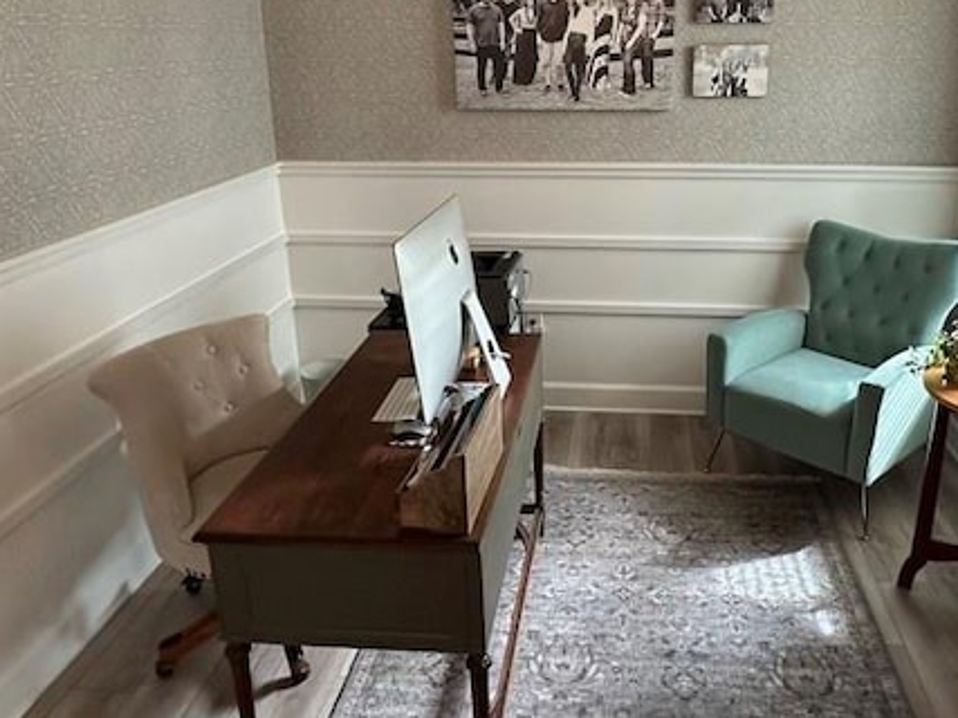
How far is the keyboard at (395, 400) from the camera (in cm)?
208.4
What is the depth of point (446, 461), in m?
1.52
